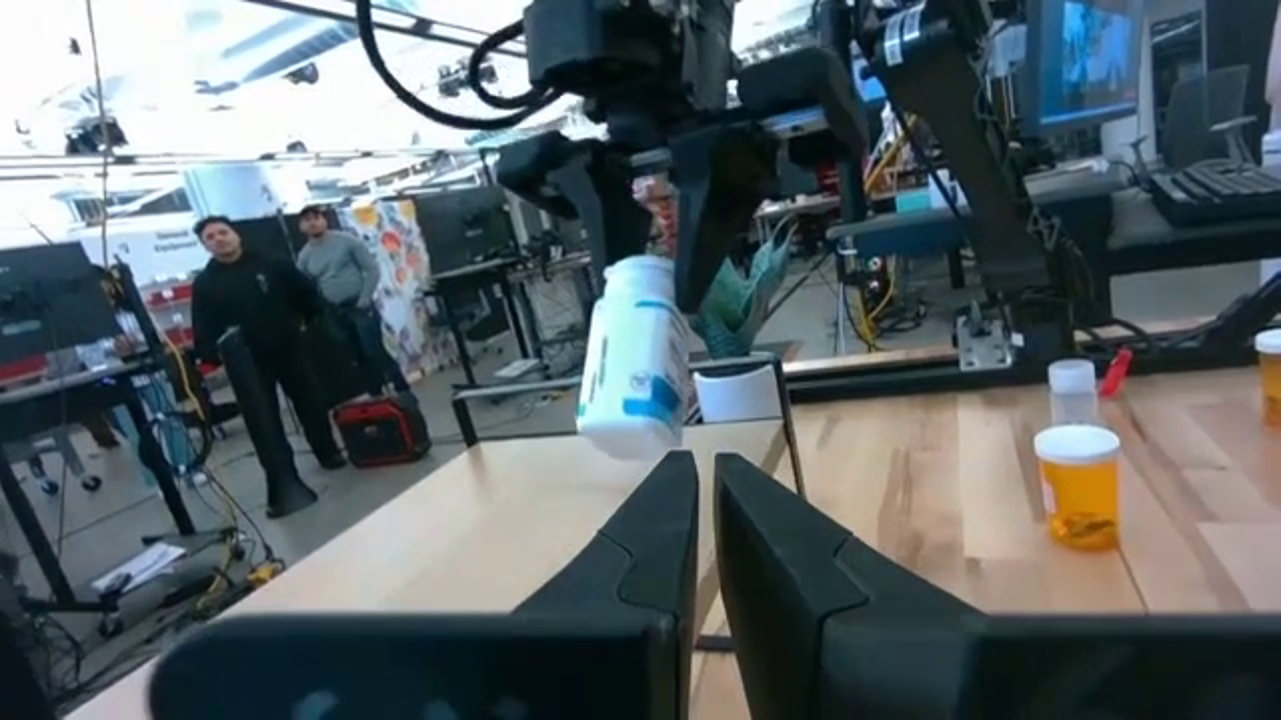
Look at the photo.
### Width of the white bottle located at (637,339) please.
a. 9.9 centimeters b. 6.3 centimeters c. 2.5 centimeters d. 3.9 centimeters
d. 3.9 centimeters

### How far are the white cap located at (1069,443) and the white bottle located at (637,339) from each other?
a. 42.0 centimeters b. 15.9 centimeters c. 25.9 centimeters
c. 25.9 centimeters

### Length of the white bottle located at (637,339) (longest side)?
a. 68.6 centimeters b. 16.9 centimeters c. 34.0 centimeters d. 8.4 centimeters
d. 8.4 centimeters

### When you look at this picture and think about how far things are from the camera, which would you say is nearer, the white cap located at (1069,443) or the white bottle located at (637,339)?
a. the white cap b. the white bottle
b. the white bottle

